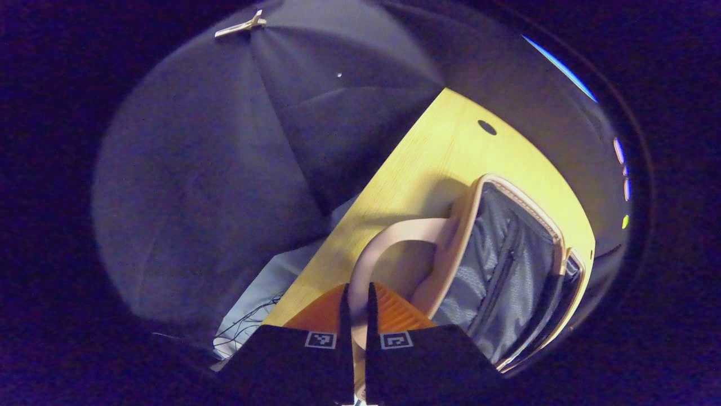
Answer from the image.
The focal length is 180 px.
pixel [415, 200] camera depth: 22.1 centimeters.
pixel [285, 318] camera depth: 14.6 centimeters.
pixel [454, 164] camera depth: 25.3 centimeters.
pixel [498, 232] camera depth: 18.1 centimeters.
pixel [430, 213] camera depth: 21.4 centimeters.
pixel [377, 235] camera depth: 15.0 centimeters.
